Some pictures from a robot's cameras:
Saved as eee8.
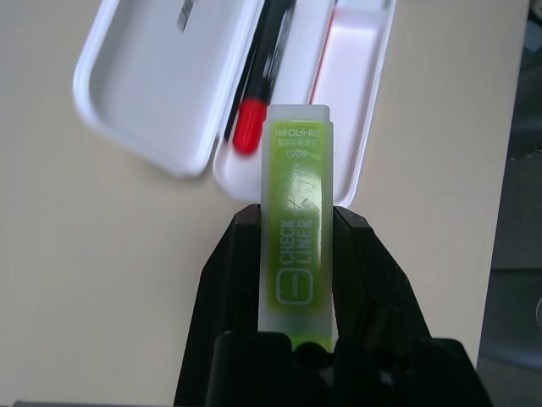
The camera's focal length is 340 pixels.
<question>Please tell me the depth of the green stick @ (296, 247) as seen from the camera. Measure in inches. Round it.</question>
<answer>4 in from the camera.</answer>
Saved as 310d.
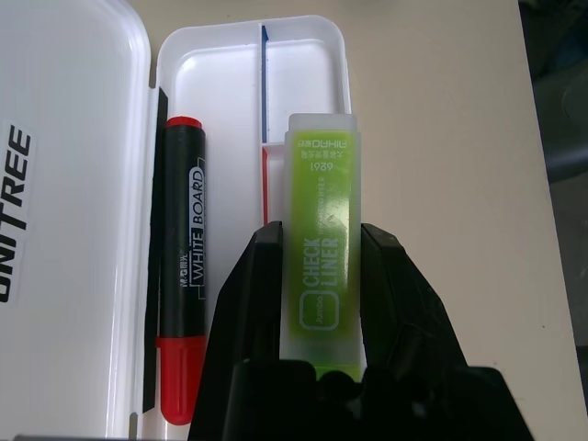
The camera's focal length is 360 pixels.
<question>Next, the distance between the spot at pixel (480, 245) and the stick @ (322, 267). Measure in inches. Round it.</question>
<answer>That's roughly 3 in.</answer>
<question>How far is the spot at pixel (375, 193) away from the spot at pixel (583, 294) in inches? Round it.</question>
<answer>Approximately 29 in.</answer>
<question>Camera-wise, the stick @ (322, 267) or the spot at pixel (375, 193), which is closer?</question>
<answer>The stick @ (322, 267).</answer>
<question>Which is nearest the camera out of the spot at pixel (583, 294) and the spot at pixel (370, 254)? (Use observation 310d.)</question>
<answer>The spot at pixel (370, 254) is the nearer one.</answer>
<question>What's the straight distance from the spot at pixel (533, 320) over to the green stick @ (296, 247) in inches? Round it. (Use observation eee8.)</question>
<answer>The distance is about 12 in.</answer>
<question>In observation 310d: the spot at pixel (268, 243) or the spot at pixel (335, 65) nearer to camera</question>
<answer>The spot at pixel (268, 243) is the nearer one.</answer>
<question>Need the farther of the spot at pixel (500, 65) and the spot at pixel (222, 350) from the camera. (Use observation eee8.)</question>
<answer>It's the spot at pixel (500, 65).</answer>
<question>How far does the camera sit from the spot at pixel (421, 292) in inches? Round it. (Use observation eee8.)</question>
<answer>Close to 7 in.</answer>
